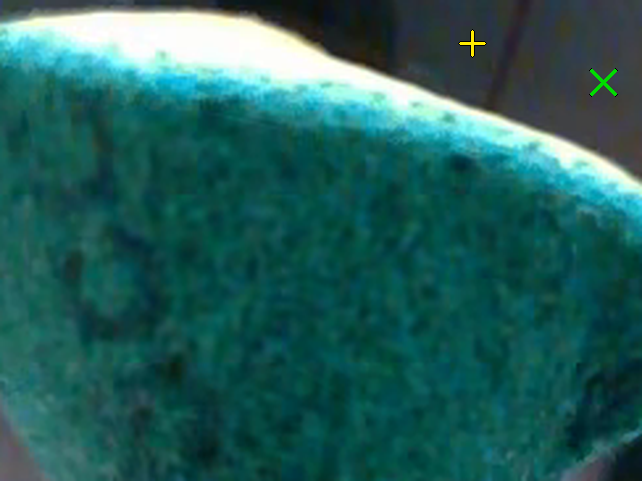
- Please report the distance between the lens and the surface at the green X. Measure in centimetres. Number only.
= 15.7
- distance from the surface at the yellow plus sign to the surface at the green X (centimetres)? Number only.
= 2.5
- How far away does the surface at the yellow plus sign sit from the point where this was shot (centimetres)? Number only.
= 15.5
